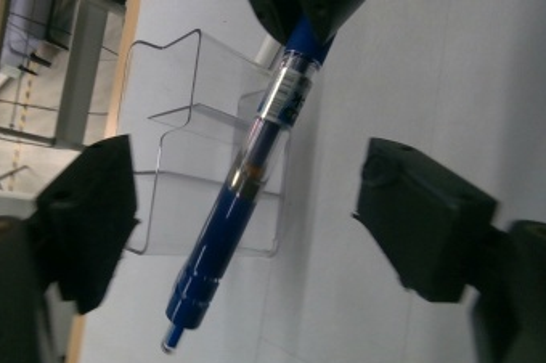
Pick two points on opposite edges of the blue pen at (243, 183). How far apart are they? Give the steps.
Real size ≈ 10.2 cm
Edge pixels: (165, 350), (312, 36)
Size in the image = sqrt((312 - 165)^2 + (350 - 36)^2) = 347 px
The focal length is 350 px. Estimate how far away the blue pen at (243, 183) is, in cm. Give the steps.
Distance from the camera = focal length * real size / size in the image = 350 * 10.2 / 347 = 10.3 cm
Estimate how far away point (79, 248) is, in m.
0.078
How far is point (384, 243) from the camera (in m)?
0.092
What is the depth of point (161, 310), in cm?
34.0
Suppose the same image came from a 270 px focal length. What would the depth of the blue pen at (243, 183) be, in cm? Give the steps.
Distance from the camera = focal length * real size / size in the image = 270 * 10.2 / 347 = 7.9 cm
